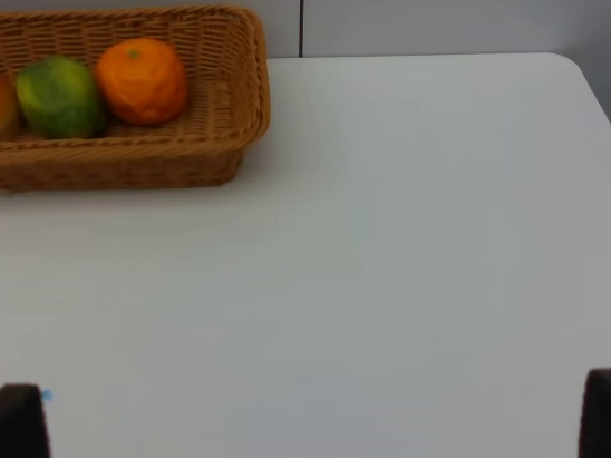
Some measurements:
is pixel (193, 1) further away than 46 inches from cam

no

distance pixel (193, 1) and pixel (487, 117)

They're about 10.9 inches apart.

From the camera, how far is pixel (396, 61)?

Roughly 25.8 inches.

